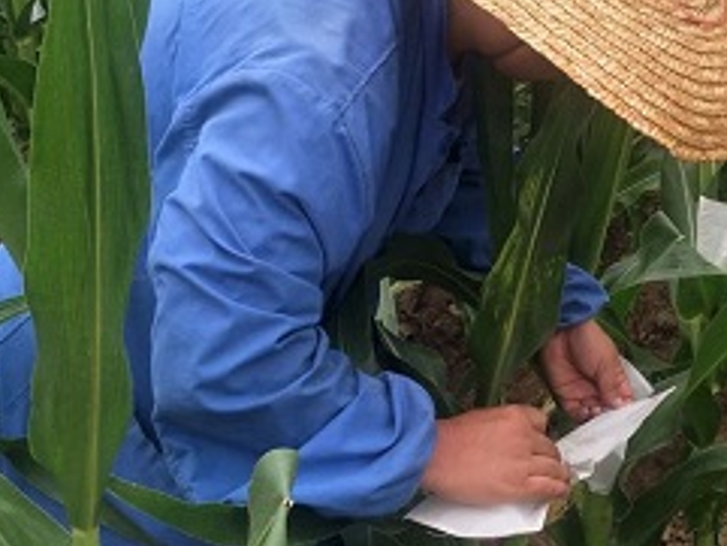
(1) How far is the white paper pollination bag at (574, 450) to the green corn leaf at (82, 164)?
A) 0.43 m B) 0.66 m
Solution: B
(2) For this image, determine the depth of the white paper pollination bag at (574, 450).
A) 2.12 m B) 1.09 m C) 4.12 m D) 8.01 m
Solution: A
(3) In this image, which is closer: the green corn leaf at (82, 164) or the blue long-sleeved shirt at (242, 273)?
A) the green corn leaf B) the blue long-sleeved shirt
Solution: A
